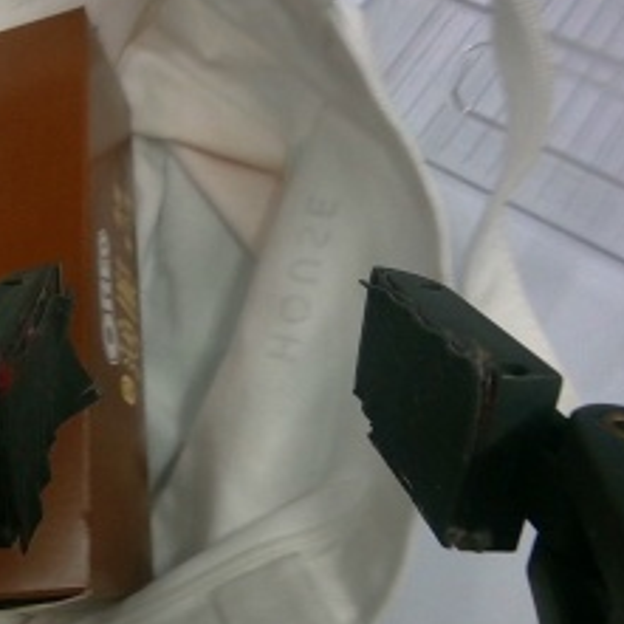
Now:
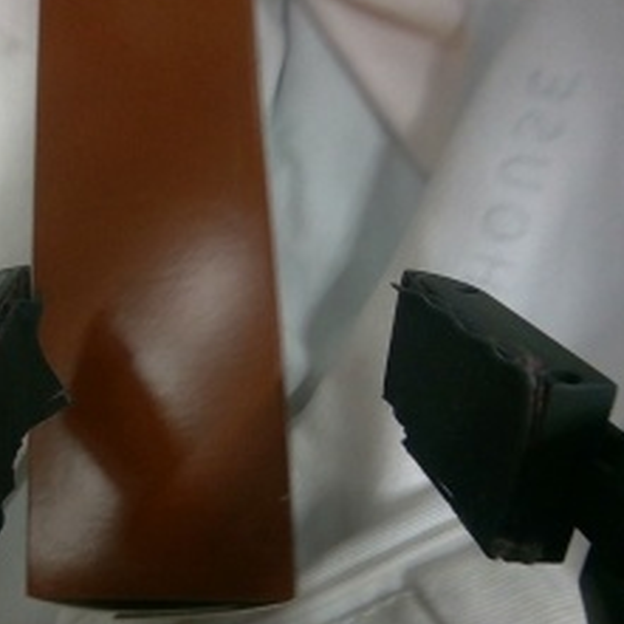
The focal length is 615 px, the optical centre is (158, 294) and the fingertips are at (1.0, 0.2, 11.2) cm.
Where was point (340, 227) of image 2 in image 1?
[208, 323]
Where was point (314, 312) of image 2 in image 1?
[186, 394]
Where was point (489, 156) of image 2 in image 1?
[282, 260]
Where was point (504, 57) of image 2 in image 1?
[292, 187]
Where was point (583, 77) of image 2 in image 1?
[342, 200]
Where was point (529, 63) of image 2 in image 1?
[306, 190]
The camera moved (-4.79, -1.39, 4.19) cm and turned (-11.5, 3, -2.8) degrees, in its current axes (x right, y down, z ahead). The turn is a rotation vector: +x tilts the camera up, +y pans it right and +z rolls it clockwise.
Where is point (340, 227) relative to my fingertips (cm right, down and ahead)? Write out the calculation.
Match in image 1: (208, 323)
Lens distortion: small
Without the rotation = (208, 323) rotated by (11.5, -3, 2.8) degrees = (178, 201)
Shift in x = 178 - 340 = -162 px
Pixels from centre = 178 - 158 = 20 px
Depth = (focal length * move right - pixels from centre * move ahead) / shift = (615 * (-4.79) - 20 * 4.19) / (-162) = (-2945.85 - 83.8) / (-162) = -3029.65 / (-162) = 18.7 cm
Right of the camera = (x - centre x) * depth / focal length = (340 - 158) * 18.7 / 615 = 5.5 cm
Down from the camera = (y - centre y) * depth / focal length = (227 - 294) * 18.7 / 615 = -2.0 cm
Offset = (right, down, depth) - fingertips = (5.5, -2.0, 18.7) - (1.0, 0.2, 11.2) = (4.5, -2.2, 7.5) cm
Between the fingers? no
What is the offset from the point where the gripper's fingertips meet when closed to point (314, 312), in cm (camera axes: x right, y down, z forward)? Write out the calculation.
Match in image 1: (186, 394)
Lens distortion: small
Without the rotation = (186, 394) rotated by (11.5, -3, 2.8) degrees = (152, 270)
Shift in x = 152 - 314 = -162 px
Pixels from centre = 152 - 158 = -6 px
Depth = (focal length * move right - pixels from centre * move ahead) / shift = (615 * (-4.79) - (-6) * 4.19) / (-162) = (-2945.85 - (-25.14)) / (-162) = -2920.71 / (-162) = 18.0 cm
Right of the camera = (x - centre x) * depth / focal length = (314 - 158) * 18.0 / 615 = 4.6 cm
Down from the camera = (y - centre y) * depth / focal length = (312 - 294) * 18.0 / 615 = 0.5 cm
Offset = (right, down, depth) - fingertips = (4.6, 0.5, 18.0) - (1.0, 0.2, 11.2) = (3.6, 0.3, 6.8) cm
Between the fingers? no
